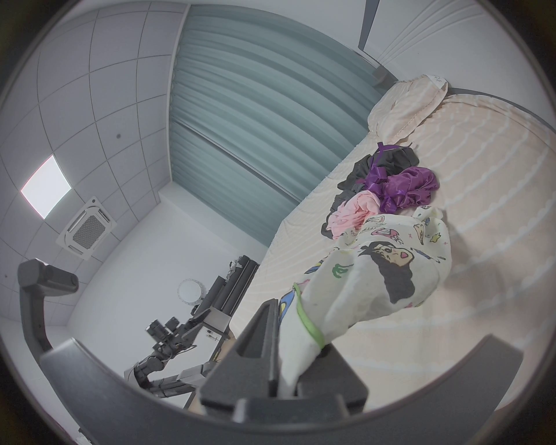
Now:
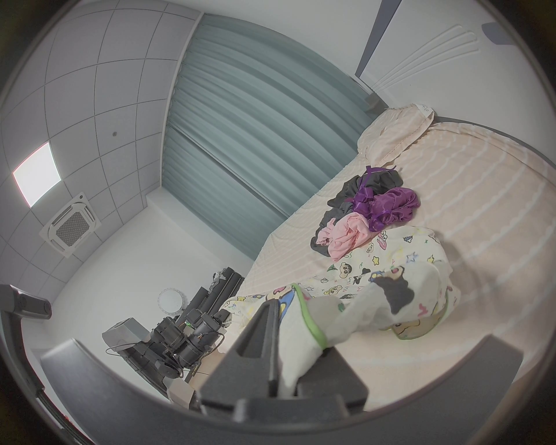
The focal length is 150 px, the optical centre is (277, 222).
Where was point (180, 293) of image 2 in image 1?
[198, 283]
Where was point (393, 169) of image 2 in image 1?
[409, 146]
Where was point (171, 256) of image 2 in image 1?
[188, 248]
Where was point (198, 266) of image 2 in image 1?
[215, 256]
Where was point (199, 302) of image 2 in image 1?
[217, 291]
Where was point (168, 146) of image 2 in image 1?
[174, 141]
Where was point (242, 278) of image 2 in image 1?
[258, 265]
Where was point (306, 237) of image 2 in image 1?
[317, 223]
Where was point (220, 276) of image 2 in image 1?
[236, 265]
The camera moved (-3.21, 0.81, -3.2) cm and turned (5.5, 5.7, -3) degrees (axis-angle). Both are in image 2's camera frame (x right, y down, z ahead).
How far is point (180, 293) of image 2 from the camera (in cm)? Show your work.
In image 1: (198, 283)
Lens distortion: too large to triangulate
Estimated depth ~ 244.2 cm
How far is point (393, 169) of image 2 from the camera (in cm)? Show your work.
In image 1: (409, 146)
Lens distortion: too large to triangulate
Estimated depth ~ 50.6 cm
